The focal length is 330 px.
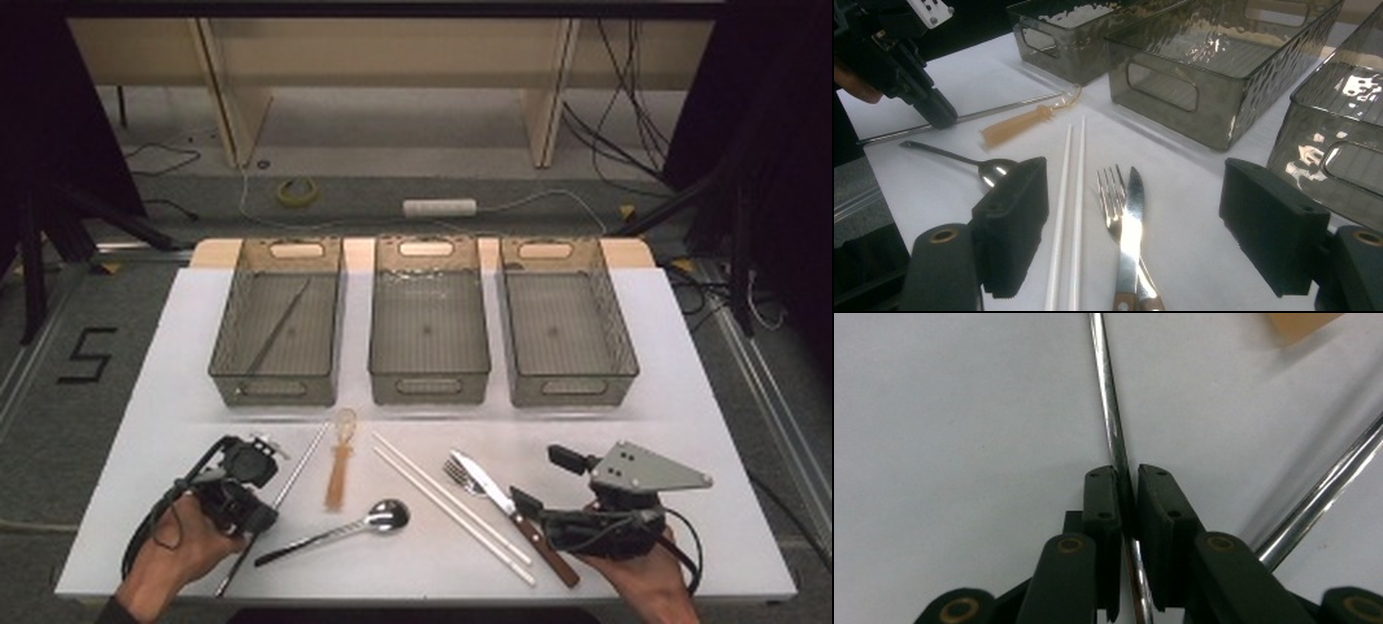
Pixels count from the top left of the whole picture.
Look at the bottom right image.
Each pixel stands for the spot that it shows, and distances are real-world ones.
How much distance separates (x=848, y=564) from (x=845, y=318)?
8.1 centimetres

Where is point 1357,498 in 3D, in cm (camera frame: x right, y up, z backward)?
(8.4, -1.0, -11.2)

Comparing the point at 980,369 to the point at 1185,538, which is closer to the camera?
the point at 1185,538

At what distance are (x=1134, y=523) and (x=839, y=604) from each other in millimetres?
104

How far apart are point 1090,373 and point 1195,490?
51 millimetres

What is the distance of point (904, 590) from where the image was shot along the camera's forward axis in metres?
0.108

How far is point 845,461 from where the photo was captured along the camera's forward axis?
105 mm

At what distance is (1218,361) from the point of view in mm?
108

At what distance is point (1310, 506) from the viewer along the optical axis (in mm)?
111

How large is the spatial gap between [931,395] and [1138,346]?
0.069m

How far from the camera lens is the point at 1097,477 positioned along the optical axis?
0.094 metres

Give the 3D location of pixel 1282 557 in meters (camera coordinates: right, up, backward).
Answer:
(0.059, -0.030, -0.112)

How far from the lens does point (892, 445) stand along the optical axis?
0.105 metres

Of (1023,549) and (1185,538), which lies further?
(1023,549)

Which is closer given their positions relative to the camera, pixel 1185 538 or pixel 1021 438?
pixel 1185 538

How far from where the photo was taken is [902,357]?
10.3 cm

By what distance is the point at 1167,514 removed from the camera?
73 millimetres
